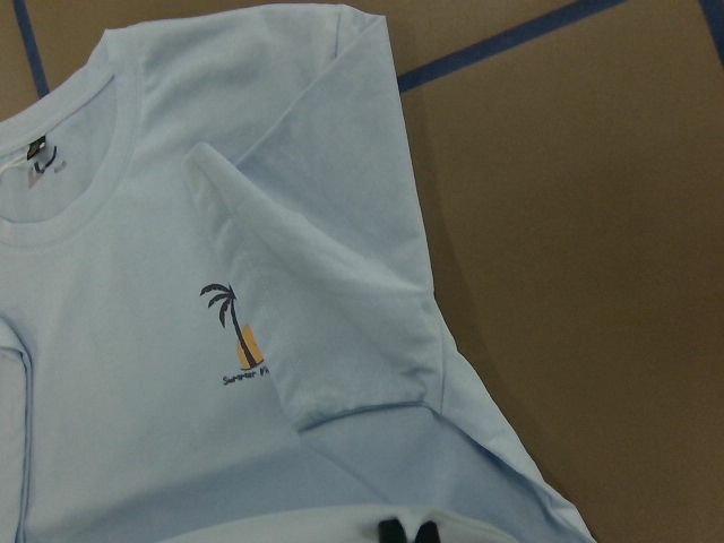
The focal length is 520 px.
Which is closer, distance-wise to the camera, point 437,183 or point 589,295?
point 589,295

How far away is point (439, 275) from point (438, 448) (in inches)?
3.76

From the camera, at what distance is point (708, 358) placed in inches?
10.19

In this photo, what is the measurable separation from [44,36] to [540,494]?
0.428 meters

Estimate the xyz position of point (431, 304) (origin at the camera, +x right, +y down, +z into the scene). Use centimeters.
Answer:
(3.8, 2.0, 29.3)

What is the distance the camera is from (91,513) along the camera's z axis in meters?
0.352

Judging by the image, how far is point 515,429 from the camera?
28.3cm

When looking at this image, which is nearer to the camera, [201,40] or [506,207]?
[506,207]

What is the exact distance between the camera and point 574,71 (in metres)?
0.274

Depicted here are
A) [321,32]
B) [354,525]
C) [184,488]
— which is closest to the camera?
[354,525]

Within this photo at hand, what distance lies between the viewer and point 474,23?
28.8 cm

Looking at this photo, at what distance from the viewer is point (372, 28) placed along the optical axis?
11.80 inches

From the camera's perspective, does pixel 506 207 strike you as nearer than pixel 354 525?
No

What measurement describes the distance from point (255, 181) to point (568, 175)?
0.179 meters

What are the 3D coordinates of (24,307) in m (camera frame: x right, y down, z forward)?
(-0.237, 0.026, 0.364)

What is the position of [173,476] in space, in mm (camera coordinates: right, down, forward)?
(-121, 132, 332)

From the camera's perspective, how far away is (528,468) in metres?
0.273

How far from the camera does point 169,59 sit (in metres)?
0.333

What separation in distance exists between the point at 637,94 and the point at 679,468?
0.626ft

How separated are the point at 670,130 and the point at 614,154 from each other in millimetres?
28

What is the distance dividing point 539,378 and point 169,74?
0.949 ft

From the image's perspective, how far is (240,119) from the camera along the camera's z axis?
320 mm

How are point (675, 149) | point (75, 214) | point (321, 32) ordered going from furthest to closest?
point (75, 214) > point (321, 32) > point (675, 149)
